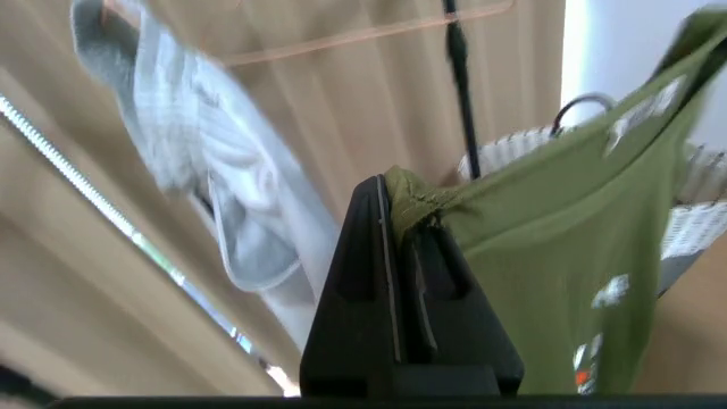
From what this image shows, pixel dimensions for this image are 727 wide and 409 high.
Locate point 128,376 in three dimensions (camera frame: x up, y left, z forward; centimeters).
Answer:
(-33.0, 44.6, 70.1)

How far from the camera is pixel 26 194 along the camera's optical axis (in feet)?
1.620

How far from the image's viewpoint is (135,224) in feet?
1.995

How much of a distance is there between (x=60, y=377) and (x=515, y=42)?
1196 mm

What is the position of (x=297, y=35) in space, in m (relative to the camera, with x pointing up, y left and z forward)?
(0.291, 0.110, 0.631)

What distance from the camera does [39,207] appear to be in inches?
20.01

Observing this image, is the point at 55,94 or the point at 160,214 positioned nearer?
the point at 55,94

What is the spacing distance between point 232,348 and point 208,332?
8.3 centimetres

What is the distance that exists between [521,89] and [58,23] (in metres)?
1.023

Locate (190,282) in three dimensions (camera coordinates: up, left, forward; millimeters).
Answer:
(-149, 328, 707)

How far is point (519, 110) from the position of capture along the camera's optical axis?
1.075 metres

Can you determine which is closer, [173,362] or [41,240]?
[41,240]

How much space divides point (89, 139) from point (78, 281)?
0.237m

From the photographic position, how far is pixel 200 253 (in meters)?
0.700

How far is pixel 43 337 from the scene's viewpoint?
579 millimetres

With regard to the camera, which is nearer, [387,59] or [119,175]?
[119,175]

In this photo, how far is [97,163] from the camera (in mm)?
534

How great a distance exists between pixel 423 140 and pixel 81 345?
31.30 inches

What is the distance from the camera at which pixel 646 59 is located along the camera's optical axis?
1039mm

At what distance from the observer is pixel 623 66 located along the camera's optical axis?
1.081m

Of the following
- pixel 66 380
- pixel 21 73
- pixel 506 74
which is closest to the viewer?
pixel 21 73

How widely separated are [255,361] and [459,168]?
28.48 inches

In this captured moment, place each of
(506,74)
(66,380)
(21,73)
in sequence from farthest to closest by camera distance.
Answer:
(506,74)
(66,380)
(21,73)
